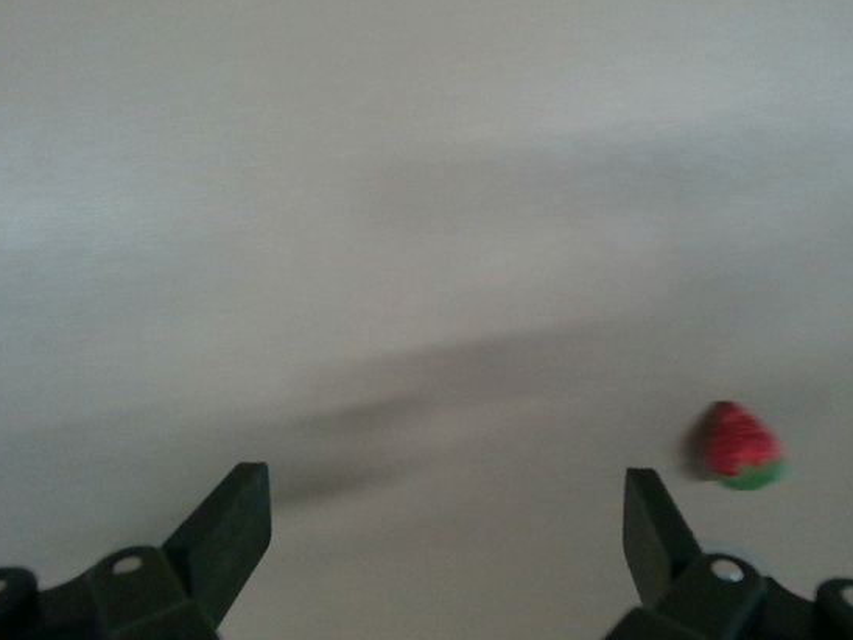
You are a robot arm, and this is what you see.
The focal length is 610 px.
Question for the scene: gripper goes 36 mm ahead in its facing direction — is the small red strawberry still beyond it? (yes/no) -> yes
